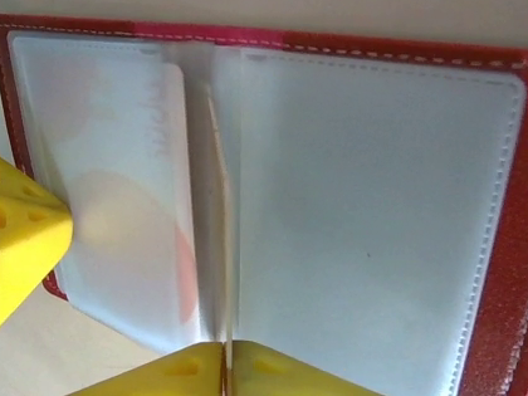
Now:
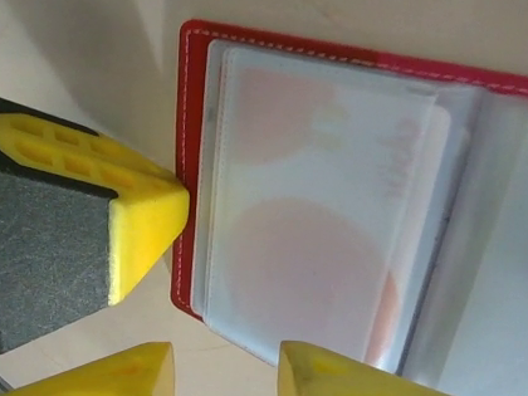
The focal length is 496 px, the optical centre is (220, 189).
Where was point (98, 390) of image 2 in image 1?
on the gripper
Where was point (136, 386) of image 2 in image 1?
on the gripper
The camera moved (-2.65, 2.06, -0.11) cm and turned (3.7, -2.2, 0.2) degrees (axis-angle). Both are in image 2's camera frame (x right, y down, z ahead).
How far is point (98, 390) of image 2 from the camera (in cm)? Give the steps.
In image 1: it moves with the camera, so can't triangulate
Depth ≈ 7.1 cm
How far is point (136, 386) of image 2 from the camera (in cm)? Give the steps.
In image 1: it moves with the camera, so can't triangulate
Depth ≈ 7.2 cm
